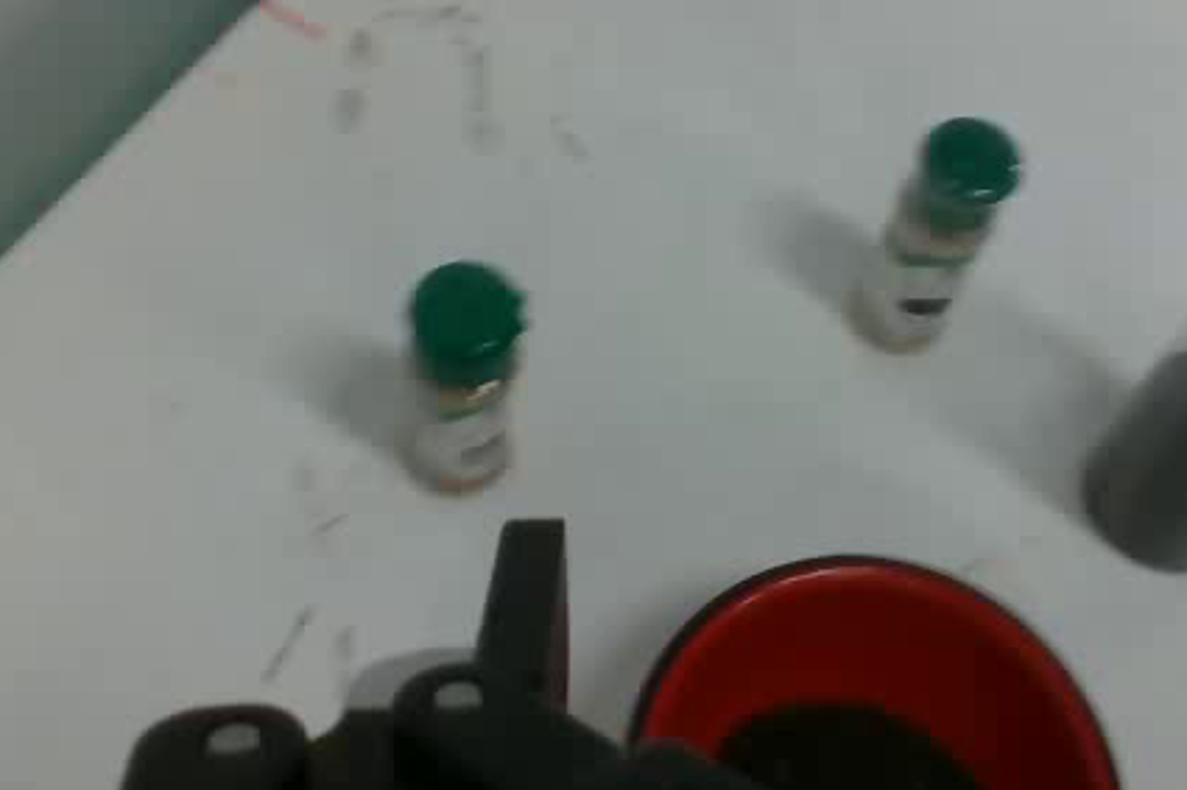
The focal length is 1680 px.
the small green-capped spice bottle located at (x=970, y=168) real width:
33 millimetres
